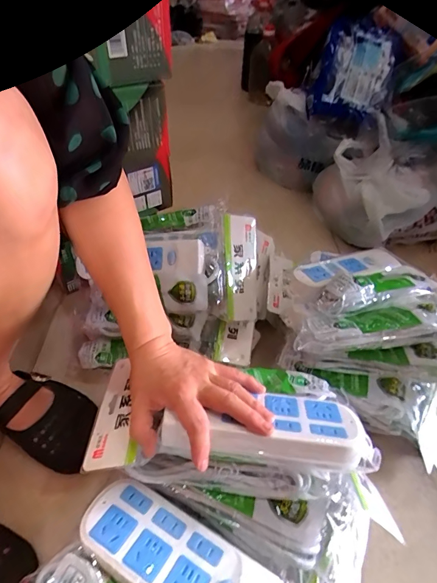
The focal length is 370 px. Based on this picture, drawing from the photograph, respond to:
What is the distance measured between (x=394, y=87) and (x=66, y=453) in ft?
2.986

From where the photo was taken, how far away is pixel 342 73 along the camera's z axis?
0.834 metres

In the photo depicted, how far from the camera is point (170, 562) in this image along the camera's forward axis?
0.339 metres

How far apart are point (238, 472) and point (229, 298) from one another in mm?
243

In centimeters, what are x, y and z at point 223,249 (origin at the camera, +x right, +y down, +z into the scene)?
(0.8, -6.1, 54.3)

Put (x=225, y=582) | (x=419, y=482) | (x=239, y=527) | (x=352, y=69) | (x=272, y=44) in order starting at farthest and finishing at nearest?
(x=272, y=44)
(x=352, y=69)
(x=419, y=482)
(x=239, y=527)
(x=225, y=582)

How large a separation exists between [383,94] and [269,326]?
566mm

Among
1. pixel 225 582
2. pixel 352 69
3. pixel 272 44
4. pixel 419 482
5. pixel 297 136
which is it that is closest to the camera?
pixel 225 582

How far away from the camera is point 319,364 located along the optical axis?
48.2 cm

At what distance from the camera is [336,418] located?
0.368m

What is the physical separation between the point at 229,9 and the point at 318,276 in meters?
2.338

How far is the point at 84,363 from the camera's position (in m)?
0.586

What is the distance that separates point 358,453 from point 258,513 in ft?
0.387

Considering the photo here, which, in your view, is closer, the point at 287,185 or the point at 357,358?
the point at 357,358

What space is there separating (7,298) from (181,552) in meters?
0.290

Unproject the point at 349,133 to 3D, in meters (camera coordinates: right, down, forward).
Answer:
(0.293, -0.355, 0.832)

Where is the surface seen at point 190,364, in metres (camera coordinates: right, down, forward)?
(-0.029, 0.076, 0.386)

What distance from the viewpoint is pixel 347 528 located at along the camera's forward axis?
1.243ft

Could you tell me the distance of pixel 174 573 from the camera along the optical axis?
332 mm

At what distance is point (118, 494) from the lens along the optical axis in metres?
0.383

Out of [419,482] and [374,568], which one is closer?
[374,568]

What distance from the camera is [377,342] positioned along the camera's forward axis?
44.3 cm

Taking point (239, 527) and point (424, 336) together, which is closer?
point (239, 527)
